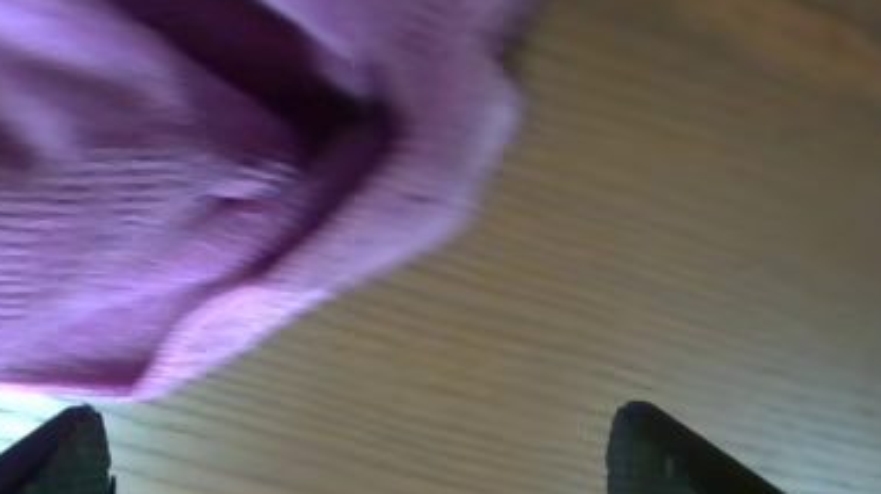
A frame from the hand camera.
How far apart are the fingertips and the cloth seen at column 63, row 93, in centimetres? 8.7 centimetres
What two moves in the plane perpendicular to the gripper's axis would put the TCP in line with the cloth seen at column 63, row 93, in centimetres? left: 5.3 centimetres / up: 2.9 centimetres
